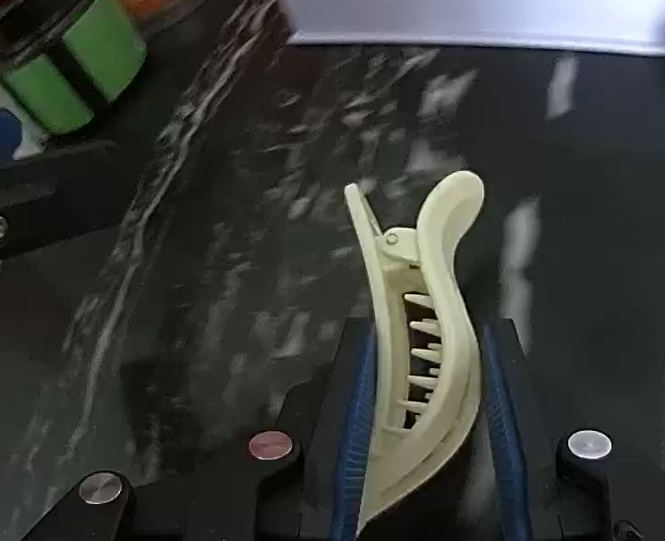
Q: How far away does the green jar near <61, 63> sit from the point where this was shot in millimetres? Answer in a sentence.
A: Its depth is about 230 mm.
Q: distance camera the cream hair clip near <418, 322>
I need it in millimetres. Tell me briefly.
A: Looks like 123 mm.
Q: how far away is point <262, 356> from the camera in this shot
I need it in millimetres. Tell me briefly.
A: 165 mm or so.
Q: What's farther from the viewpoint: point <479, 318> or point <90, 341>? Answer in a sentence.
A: Point <90, 341> is deeper.
